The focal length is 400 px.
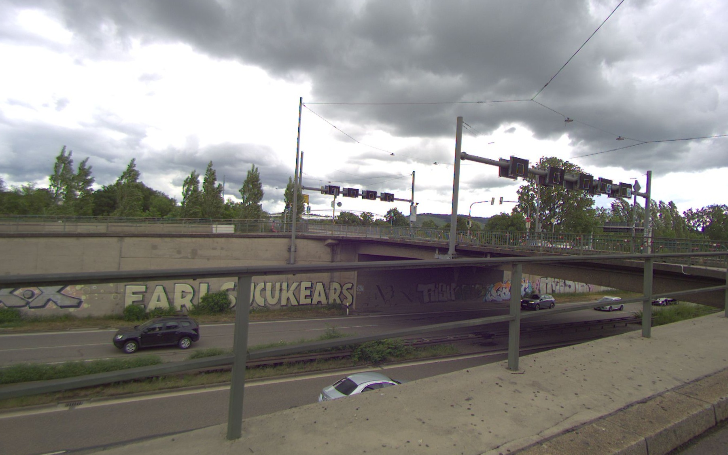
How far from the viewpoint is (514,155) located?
2742 cm

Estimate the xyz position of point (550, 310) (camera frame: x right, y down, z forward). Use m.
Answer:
(19.62, 8.37, 42.01)

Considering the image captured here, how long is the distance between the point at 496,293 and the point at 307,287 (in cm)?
2554

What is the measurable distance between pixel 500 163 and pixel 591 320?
16624 millimetres

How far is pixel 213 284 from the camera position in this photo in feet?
105

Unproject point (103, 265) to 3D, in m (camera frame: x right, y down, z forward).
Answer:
(-18.57, 2.57, 28.27)

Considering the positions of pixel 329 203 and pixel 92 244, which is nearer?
pixel 92 244

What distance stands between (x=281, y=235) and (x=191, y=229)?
8.93 meters

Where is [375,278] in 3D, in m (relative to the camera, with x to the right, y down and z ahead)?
(1.16, 4.86, 39.67)

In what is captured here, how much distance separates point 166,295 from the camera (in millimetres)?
30436

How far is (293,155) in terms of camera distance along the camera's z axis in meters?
34.9

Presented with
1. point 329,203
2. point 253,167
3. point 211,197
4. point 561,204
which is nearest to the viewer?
point 329,203

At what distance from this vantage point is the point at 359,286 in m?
38.6

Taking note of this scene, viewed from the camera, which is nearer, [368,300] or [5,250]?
[5,250]

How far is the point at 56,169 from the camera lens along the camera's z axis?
35.5m

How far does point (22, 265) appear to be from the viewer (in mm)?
25976

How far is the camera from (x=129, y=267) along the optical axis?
29084 mm

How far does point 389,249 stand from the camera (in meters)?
33.7

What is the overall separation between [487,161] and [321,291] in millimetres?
18832

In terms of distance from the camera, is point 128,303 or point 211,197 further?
point 211,197

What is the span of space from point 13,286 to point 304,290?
20.3 meters

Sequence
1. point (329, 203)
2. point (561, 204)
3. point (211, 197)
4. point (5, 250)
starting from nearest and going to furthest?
point (5, 250), point (329, 203), point (211, 197), point (561, 204)

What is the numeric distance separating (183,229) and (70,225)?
332 inches
